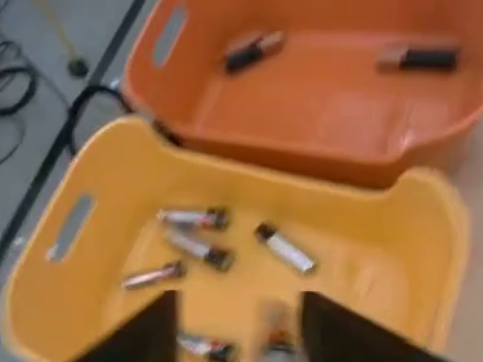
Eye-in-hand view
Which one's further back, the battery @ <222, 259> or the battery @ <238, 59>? The battery @ <238, 59>, by depth.
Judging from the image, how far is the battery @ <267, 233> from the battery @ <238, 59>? About 0.148 metres apart.
